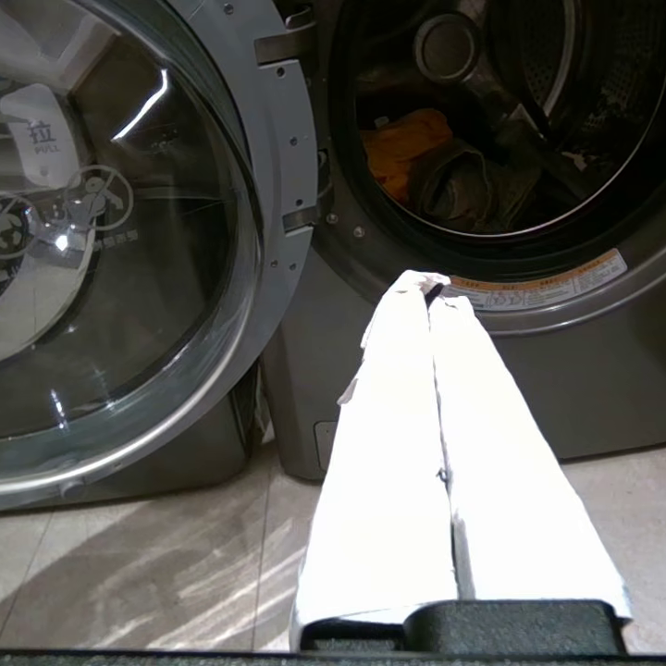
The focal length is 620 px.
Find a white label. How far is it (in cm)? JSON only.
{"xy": [500, 297], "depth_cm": 77.2}
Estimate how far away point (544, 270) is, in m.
0.77
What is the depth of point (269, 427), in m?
1.02
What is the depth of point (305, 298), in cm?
72.1
